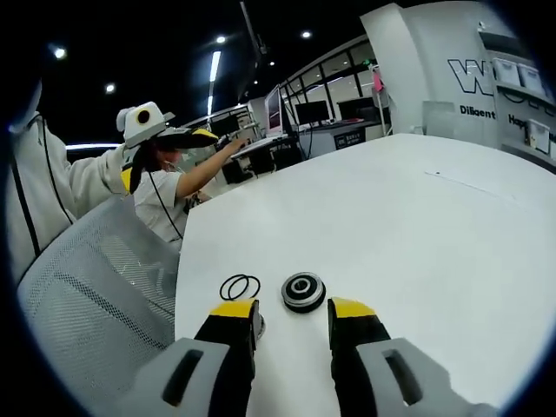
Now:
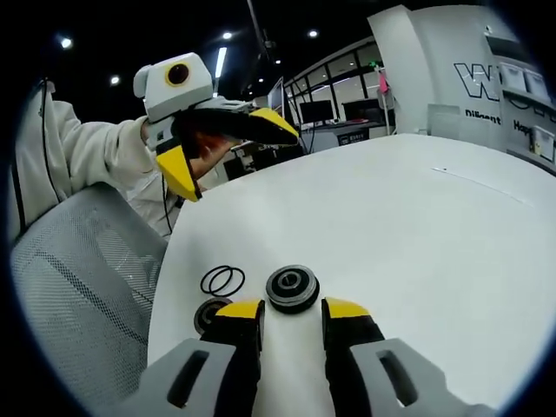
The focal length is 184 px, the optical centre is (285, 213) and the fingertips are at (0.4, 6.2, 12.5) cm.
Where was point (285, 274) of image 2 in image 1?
[297, 280]
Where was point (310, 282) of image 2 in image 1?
[318, 287]
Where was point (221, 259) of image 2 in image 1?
[235, 268]
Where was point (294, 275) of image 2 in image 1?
[304, 281]
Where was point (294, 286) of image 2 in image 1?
[304, 290]
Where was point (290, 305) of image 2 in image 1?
[302, 306]
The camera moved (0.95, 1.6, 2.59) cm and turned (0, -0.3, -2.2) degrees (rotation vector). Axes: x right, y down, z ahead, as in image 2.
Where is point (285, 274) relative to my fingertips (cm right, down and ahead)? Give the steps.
In image 1: (297, 280)
Lens distortion: small
Corrected for the turn = (297, 280) rotated by (0, 0.3, 2.2) degrees = (295, 280)
Parallax in x = 295 - 285 = 10 px
Pixels from centre = 295 - 285 = 10 px
Depth = (focal length * move right - pixels from centre * move ahead) / parallax = (184 * 0.95 - 10 * 2.59) / 10 = (174.8 - 25.9) / 10 = 148.9 / 10 = 14.9 cm
Right of the camera: about 0.0 cm
Down from the camera: about 5.1 cm
From the fingertips = (right, down, depth) - fingertips = (0.0, 5.1, 14.9) - (0.4, 6.2, 12.5) = (-0.4, -1.1, 2.4) cm
Between the fingers? no
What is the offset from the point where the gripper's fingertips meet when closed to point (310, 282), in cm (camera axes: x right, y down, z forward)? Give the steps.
In image 1: (318, 287)
Lens distortion: small
Corrected for the turn = (318, 287) rotated by (0, 0.3, 2.2) degrees = (316, 288)
Parallax in x = 316 - 310 = 6 px, too small to triangulate
Depth by eye: about 13.3 cm
Right of the camera: about 1.9 cm
Down from the camera: about 5.3 cm
From the fingertips = (right, down, depth) - fingertips = (1.9, 5.3, 13.3) - (0.4, 6.2, 12.5) = (1.5, -0.9, 0.8) cm
Between the fingers? maybe
